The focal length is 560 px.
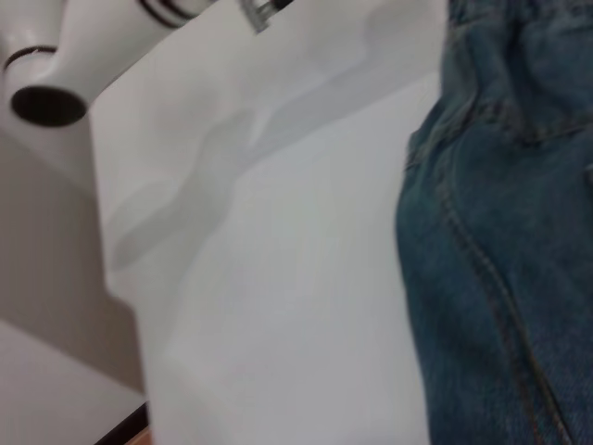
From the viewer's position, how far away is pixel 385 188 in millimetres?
350

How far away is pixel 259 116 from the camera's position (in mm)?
489

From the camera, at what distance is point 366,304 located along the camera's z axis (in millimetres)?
307

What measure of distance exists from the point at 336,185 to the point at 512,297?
0.158 m

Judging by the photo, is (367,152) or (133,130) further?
(133,130)

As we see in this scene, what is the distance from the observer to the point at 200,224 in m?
0.442

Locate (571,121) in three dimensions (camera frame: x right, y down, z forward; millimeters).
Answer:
(140, -53, 295)

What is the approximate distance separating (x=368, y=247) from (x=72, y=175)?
1.566 m

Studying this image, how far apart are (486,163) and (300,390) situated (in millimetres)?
155

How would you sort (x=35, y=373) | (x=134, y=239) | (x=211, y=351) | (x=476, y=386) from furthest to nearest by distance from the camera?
(x=35, y=373) > (x=134, y=239) > (x=211, y=351) > (x=476, y=386)

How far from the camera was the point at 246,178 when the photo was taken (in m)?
0.444

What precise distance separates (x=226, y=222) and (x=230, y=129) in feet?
0.382

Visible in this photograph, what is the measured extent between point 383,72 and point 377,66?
0.012m

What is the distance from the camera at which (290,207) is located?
39.2cm

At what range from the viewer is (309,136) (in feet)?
1.409

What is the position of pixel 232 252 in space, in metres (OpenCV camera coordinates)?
(-0.050, 0.021, 0.400)

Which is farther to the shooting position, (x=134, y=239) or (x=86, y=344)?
(x=86, y=344)

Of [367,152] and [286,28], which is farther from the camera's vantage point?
[286,28]

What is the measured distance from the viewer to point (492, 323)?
245mm

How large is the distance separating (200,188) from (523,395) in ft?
1.038

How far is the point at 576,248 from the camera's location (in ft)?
0.826

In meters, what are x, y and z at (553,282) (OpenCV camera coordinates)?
(0.109, 0.025, 0.246)

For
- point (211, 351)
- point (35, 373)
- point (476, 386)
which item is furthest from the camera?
point (35, 373)
